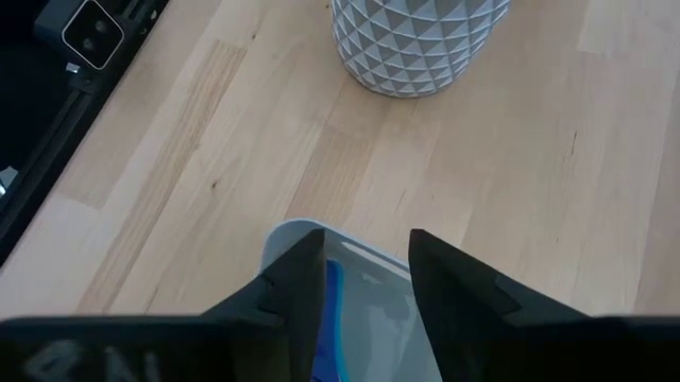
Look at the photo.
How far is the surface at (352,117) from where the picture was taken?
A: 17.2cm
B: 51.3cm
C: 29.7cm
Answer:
C
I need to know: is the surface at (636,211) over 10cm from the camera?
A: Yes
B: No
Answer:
A
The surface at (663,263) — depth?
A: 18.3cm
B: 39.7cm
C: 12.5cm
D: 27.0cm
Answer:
D
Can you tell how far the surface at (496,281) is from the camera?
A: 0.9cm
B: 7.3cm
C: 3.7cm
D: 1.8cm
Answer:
B
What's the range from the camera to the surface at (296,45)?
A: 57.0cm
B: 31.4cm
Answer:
B
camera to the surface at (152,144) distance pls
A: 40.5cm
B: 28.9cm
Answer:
B
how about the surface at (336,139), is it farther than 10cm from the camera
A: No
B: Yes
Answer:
B
